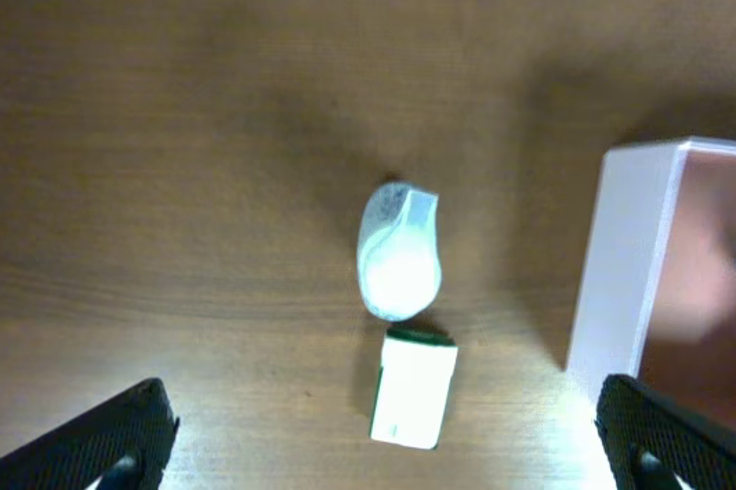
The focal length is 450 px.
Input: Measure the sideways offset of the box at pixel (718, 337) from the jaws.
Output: 0.276 meters right
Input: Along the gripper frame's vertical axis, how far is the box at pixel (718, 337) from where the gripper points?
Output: 0.165 meters down
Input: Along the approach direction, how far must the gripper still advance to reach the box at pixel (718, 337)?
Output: 0.232 meters
